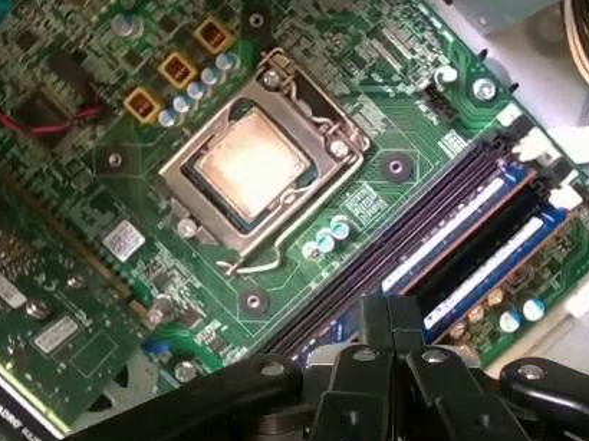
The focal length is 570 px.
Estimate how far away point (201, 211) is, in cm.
21.0
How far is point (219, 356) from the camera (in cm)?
21.9
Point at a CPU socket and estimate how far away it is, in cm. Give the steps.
Pixel: (280, 145)
Opposite edges: (197, 221), (329, 96)
Size in pixels = √((329 - 197)² + (221 - 96)²) = 182 px
True size ≈ 6.8 cm
Distance = focal length × true size / size in pixels = 570 × 6.8 / 182 = 21.3 cm
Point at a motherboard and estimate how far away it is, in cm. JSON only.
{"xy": [243, 138], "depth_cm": 20.8}
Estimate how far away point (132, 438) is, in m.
0.082
